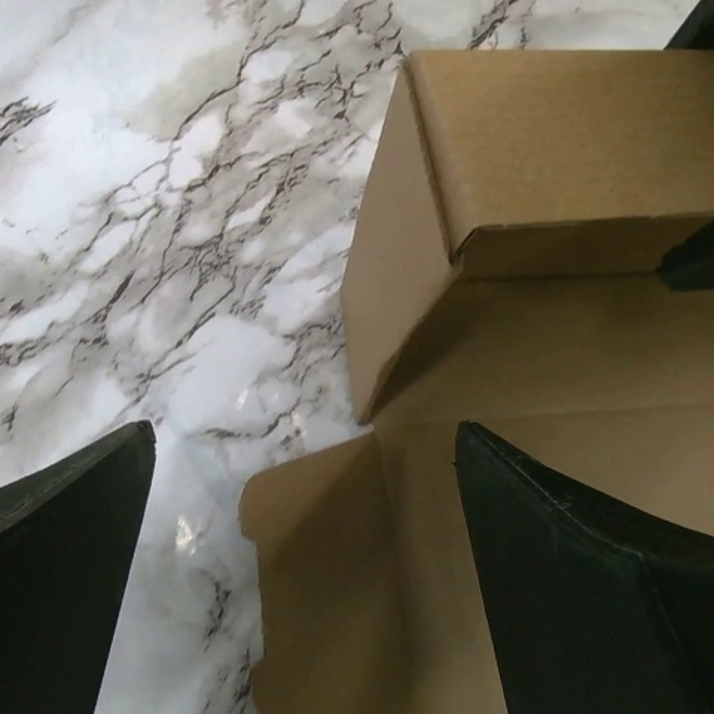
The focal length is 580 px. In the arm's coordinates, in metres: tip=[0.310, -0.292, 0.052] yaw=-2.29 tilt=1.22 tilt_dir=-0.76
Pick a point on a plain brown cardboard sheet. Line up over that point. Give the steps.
Plain brown cardboard sheet: pixel (537, 177)
Going straight down, the gripper lands at: (296, 461)
Error right in the picture ≈ 0.037 m
Error up in the picture ≈ 0.032 m
Picture right, in the arm's axes = (cos(yaw), sin(yaw)) = (cos(-2.29), sin(-2.29)) = (-0.659, -0.752)
Picture up, in the arm's axes = (-sin(yaw), cos(yaw)) = (0.752, -0.659)
Move = error right × picture right + error up × picture up = 0.037 × (-0.659, -0.752) + 0.032 × (0.752, -0.659) = (0.000, -0.049) m
New position = tip + move = (0.310, -0.292) + (0.000, -0.049) = (0.310, -0.341) m
Length of the move = √(0.000² + (-0.049)²) = 0.049 m
Lined up already (within 0.02 m)? 0.049 ≥ 0.02, so no
